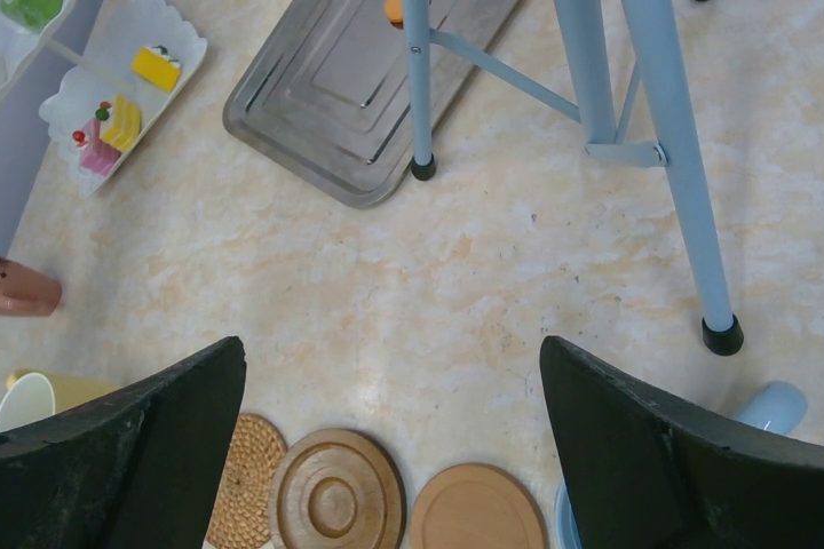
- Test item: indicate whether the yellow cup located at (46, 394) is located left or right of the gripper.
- Left.
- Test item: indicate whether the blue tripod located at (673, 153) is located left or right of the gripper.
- Right.
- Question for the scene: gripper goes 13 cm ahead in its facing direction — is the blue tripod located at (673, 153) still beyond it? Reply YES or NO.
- NO.
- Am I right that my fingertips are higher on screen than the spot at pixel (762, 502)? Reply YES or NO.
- YES.
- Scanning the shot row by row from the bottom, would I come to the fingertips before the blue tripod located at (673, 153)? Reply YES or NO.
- YES.
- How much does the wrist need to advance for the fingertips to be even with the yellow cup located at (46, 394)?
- Still 107 mm.
